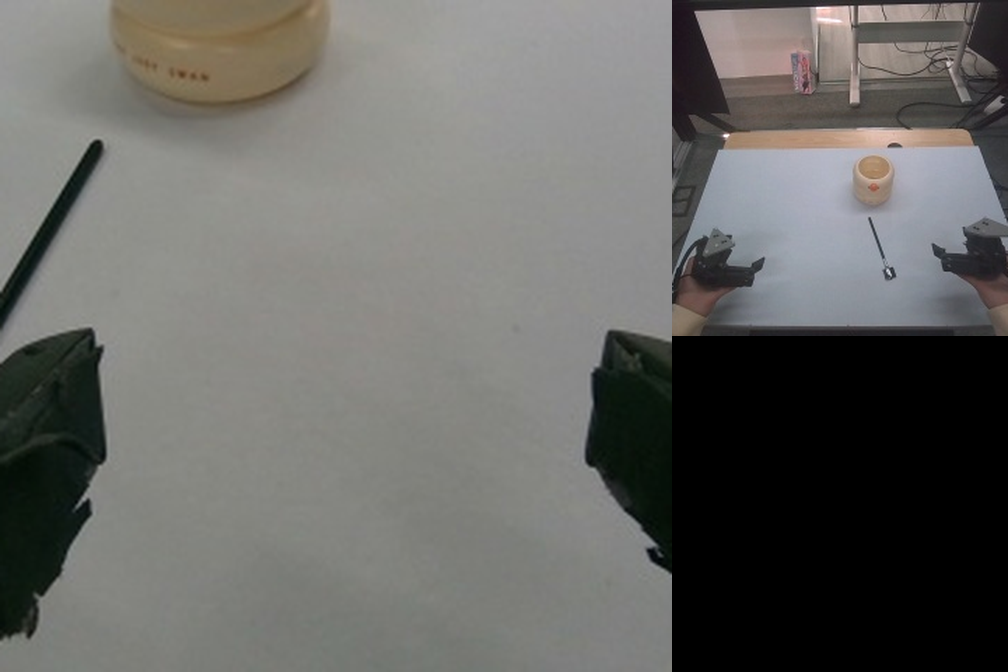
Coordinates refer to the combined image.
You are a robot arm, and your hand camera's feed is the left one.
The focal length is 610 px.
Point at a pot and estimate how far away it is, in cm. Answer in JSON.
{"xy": [217, 54], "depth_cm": 25.0}
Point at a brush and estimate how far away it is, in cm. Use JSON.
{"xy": [24, 269], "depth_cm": 22.5}
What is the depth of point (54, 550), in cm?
7.8
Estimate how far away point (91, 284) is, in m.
0.223
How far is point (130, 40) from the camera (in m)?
0.259
